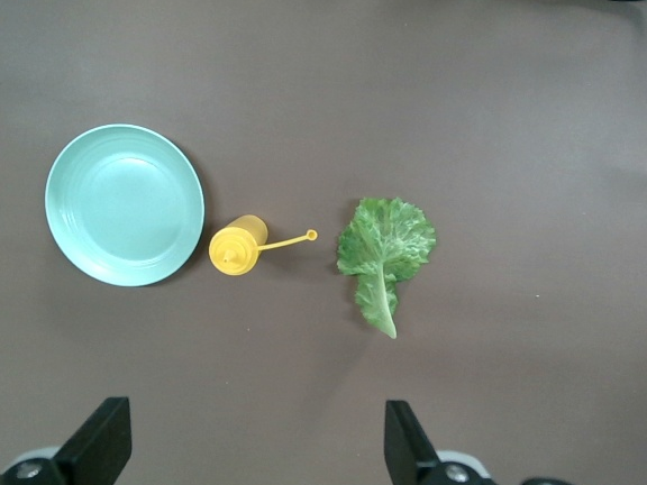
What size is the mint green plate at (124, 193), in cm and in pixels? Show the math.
Physical span ≈ 19.8 cm
Edges: (124, 125), (124, 285)
Span in pixels = 285 - 125 = 160 px
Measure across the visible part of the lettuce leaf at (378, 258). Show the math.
Physical span ≈ 14.1 cm
Edges: (359, 306), (403, 202)
Span in pixels = √((403 - 359)² + (306 - 202)²) = 113 px
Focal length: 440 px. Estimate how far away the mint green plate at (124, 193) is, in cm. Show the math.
Depth = focal length · physical span / span in pixels = 440 · 19.8 / 160 = 54.5 cm
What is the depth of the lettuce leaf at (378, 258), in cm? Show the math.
Depth = focal length · physical span / span in pixels = 440 · 14.1 / 113 = 54.9 cm
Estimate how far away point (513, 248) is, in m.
0.554
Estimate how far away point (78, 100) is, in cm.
53.8
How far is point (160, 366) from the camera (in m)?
0.596
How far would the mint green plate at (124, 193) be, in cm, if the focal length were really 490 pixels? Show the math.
Depth = focal length · physical span / span in pixels = 490 · 19.8 / 160 = 60.6 cm
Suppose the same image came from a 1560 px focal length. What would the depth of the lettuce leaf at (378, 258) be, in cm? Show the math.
Depth = focal length · physical span / span in pixels = 1560 · 14.1 / 113 = 194.7 cm
